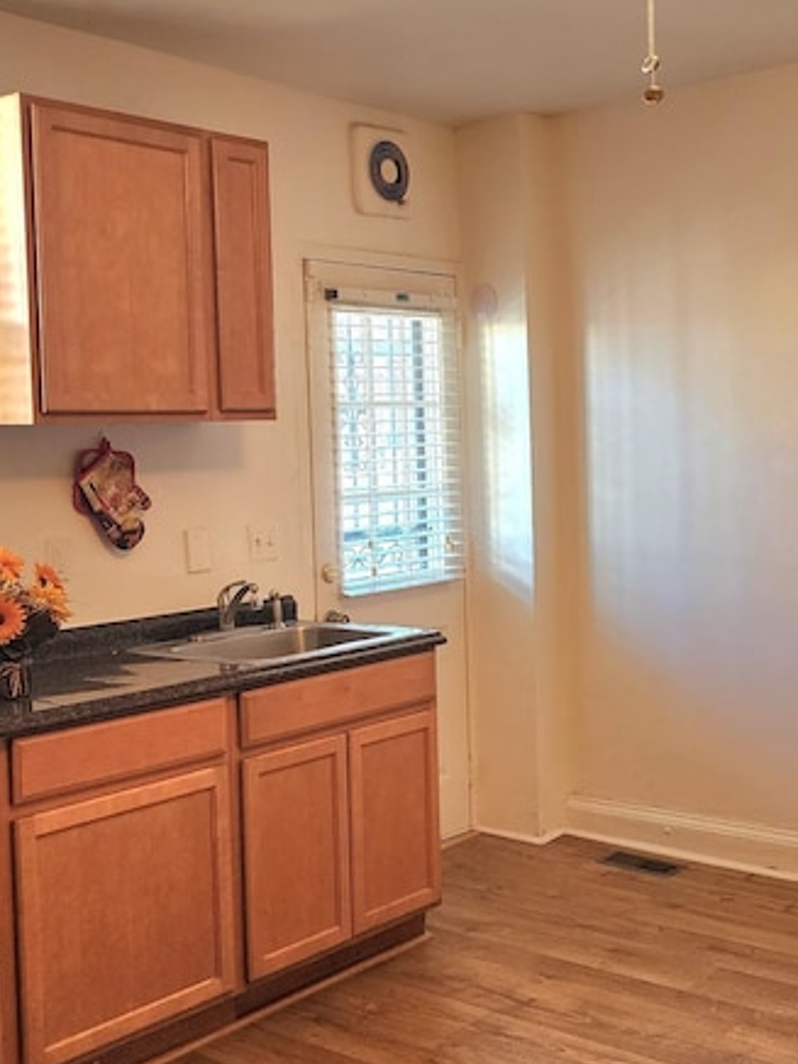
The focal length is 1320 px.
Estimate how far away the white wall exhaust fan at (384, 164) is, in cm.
437.1
